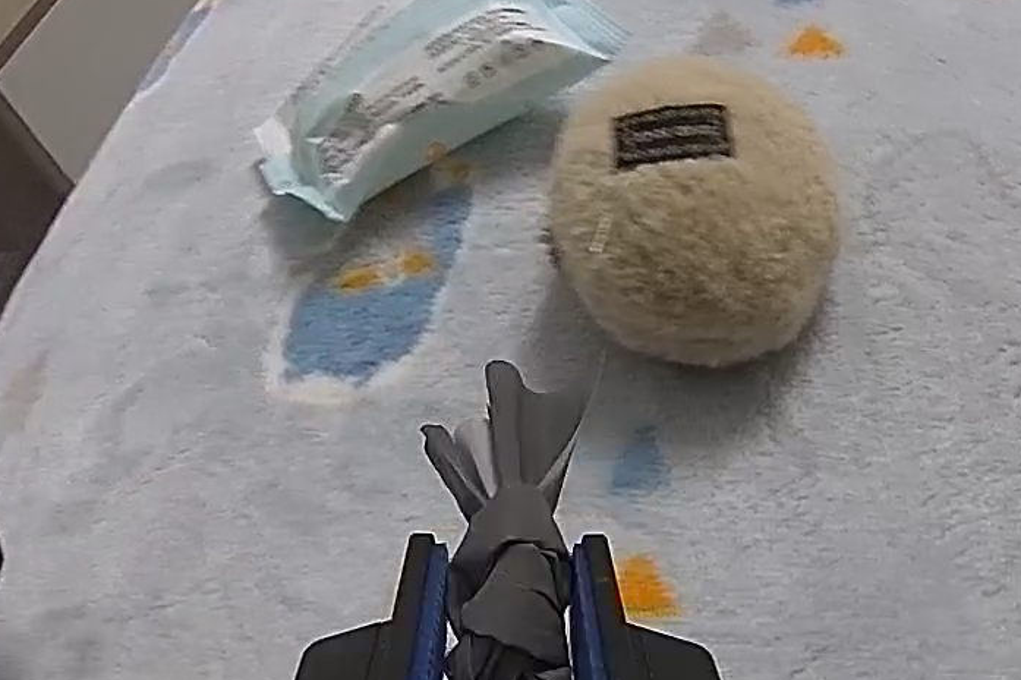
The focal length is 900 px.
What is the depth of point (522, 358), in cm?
21.4
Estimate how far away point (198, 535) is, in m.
0.212
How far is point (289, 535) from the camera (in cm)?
20.4
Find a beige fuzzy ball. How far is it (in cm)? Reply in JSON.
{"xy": [689, 192], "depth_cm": 17.2}
